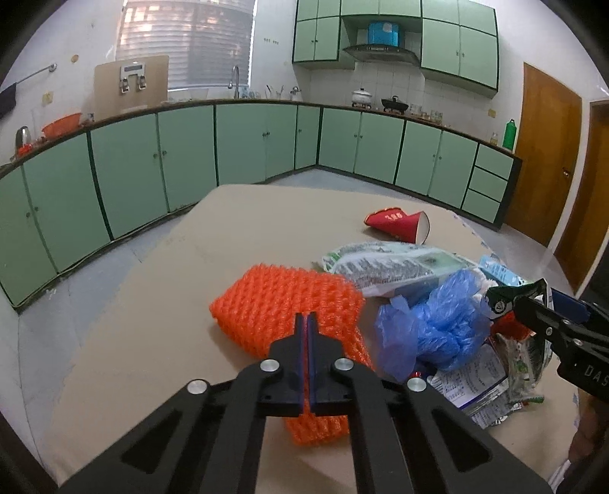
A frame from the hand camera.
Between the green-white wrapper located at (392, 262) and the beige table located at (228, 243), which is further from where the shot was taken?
the beige table
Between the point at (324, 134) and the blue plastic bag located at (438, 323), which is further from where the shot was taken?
the point at (324, 134)
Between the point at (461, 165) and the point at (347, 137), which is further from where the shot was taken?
the point at (347, 137)
